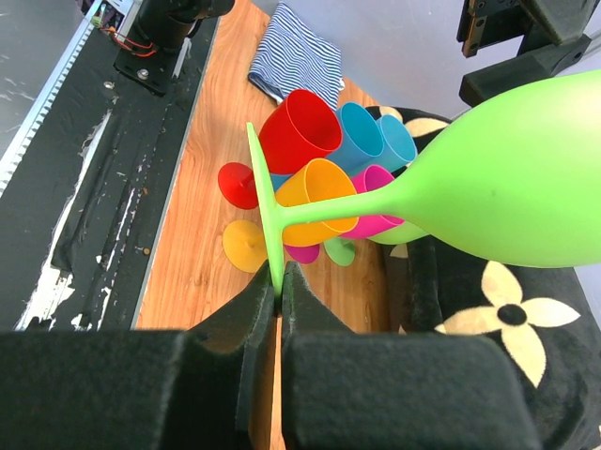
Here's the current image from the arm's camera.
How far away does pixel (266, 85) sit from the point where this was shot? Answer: 0.641 meters
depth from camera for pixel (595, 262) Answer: 0.140 meters
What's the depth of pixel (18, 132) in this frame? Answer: 0.360 meters
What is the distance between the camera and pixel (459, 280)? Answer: 0.503 meters
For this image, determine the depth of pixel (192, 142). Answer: 0.502 meters
